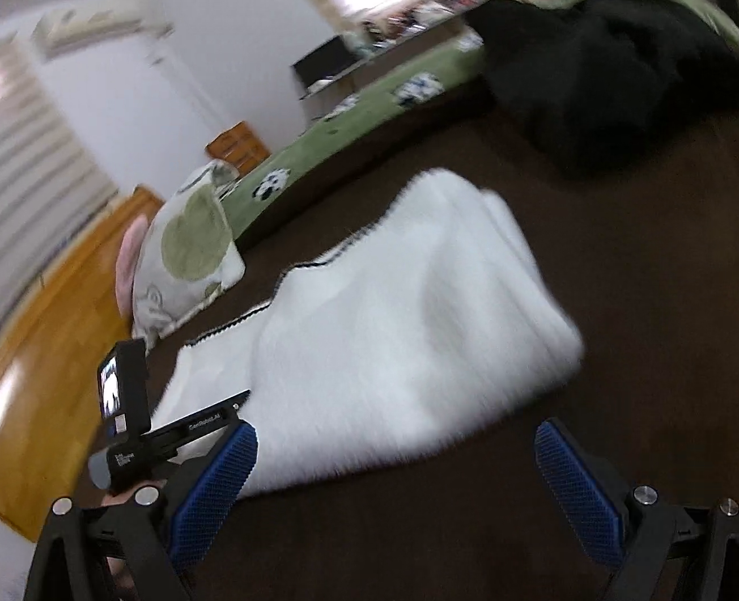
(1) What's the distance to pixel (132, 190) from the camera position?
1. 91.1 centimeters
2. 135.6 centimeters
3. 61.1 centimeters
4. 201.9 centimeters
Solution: 2
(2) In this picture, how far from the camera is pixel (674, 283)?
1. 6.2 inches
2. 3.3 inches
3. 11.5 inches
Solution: 1
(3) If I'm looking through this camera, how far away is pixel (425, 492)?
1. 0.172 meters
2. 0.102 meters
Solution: 1
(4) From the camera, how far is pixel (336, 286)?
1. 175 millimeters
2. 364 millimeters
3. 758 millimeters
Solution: 2
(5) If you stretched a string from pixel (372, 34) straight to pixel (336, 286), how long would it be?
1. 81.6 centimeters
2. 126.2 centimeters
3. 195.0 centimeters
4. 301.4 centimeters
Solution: 3
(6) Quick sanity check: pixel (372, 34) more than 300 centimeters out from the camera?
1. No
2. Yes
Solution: 1
